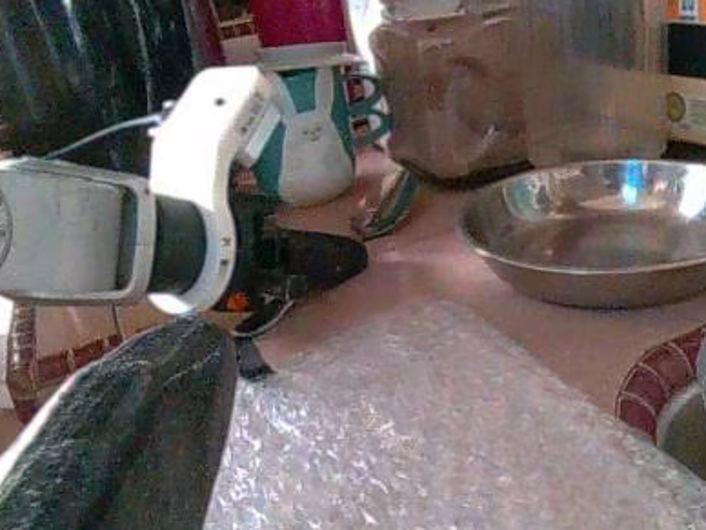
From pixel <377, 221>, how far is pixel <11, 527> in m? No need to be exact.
about 0.42 meters

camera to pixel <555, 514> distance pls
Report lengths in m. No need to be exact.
about 0.21 meters

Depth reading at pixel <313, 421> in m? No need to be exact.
about 0.28 meters

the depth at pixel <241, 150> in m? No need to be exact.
about 0.36 meters

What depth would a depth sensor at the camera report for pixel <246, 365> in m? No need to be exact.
about 0.35 meters

